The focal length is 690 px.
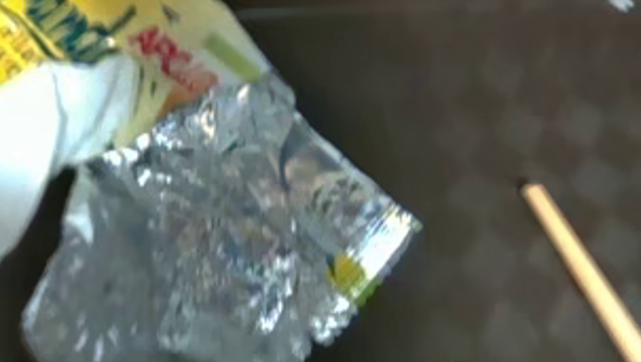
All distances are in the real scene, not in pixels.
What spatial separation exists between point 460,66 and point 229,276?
3.67 inches

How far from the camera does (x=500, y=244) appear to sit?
181mm

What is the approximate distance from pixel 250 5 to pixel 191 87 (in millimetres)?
48

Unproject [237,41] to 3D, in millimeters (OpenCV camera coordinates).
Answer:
(-19, -32, 158)

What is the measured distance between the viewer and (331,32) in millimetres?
191

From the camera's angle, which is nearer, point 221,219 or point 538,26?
point 221,219

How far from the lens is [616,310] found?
179 mm

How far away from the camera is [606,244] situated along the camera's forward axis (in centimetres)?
18.8

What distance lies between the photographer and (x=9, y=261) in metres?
0.153

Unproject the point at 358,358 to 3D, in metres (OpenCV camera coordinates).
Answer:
(0.008, 0.041, 0.165)

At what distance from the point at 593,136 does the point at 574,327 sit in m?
0.053

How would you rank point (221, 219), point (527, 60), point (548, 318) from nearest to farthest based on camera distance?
1. point (221, 219)
2. point (548, 318)
3. point (527, 60)

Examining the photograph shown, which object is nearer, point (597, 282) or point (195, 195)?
point (195, 195)

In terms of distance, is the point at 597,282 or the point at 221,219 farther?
the point at 597,282

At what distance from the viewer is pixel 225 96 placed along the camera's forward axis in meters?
0.149

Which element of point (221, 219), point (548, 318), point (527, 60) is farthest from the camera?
point (527, 60)

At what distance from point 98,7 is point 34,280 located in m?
0.065

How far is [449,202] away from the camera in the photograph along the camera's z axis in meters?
0.182

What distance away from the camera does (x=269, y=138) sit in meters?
0.150

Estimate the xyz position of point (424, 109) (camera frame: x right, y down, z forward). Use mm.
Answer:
(27, -19, 189)

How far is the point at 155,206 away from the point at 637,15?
15.6cm

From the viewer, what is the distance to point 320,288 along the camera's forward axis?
0.146 m

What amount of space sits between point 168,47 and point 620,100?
12.9 cm
